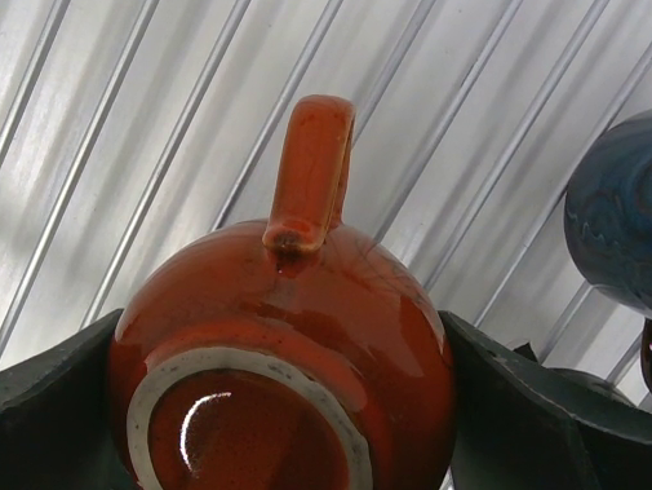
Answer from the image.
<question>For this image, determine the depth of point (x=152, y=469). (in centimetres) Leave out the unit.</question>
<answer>9.5</answer>
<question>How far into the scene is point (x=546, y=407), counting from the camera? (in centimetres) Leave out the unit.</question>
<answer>8.1</answer>
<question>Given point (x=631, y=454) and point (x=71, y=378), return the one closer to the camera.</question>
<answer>point (x=631, y=454)</answer>
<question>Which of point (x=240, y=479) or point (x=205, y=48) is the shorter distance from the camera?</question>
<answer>point (x=240, y=479)</answer>
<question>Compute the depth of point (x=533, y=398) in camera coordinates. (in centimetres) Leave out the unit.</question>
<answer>8.5</answer>
